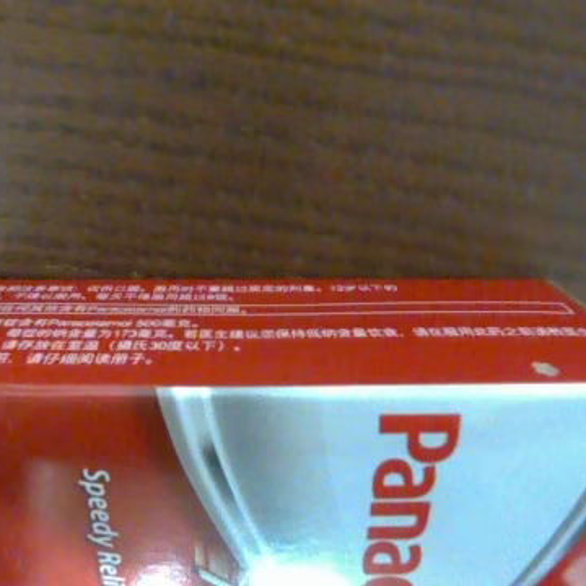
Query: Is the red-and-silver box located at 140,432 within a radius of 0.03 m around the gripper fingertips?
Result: no
